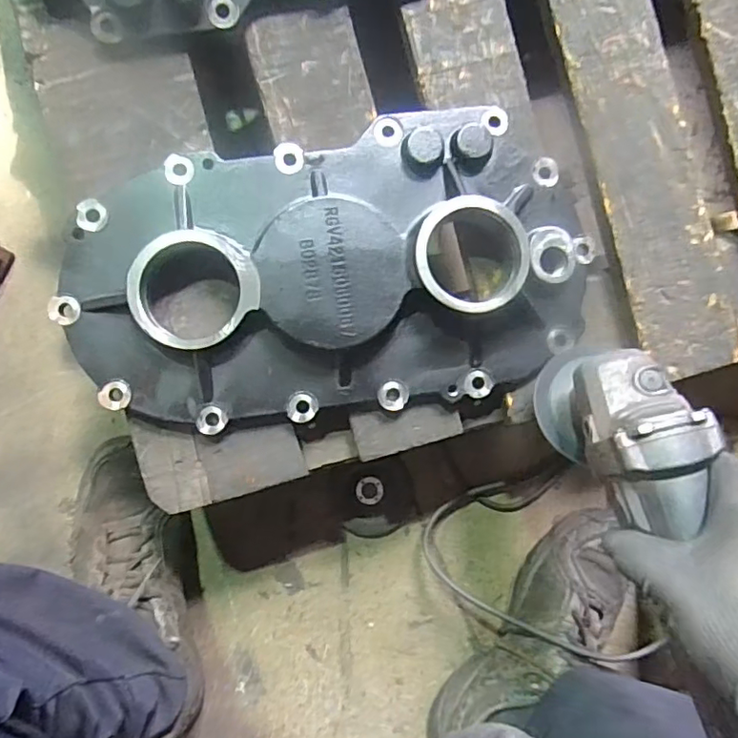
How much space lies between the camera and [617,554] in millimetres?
353

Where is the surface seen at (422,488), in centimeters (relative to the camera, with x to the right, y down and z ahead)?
(5.7, 12.7, 61.6)

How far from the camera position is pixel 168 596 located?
0.518m

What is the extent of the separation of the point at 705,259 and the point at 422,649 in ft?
1.524

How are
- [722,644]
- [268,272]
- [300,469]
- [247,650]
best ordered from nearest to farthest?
1. [722,644]
2. [268,272]
3. [300,469]
4. [247,650]

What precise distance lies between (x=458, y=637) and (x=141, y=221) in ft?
1.676

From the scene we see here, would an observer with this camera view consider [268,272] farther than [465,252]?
No

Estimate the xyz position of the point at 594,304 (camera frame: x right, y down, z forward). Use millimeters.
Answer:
(196, -56, 508)

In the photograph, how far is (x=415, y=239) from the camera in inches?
16.87

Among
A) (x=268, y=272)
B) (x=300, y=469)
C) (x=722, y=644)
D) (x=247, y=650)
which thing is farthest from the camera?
(x=247, y=650)

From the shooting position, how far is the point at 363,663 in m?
0.609

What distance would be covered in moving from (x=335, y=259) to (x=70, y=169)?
0.706 feet

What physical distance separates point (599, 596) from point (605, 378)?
0.929ft

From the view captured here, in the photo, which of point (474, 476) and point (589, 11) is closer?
point (589, 11)

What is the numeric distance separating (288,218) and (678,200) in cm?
32.6

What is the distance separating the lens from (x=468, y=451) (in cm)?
61.9

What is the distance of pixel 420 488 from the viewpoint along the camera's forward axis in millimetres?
615

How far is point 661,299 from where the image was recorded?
1.606 ft

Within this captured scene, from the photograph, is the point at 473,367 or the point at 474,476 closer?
the point at 473,367

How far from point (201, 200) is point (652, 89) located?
14.99 inches

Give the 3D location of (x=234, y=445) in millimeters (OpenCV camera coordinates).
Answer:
(-107, 61, 457)

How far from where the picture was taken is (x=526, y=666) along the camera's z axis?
21.01 inches

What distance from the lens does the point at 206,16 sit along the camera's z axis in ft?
1.431
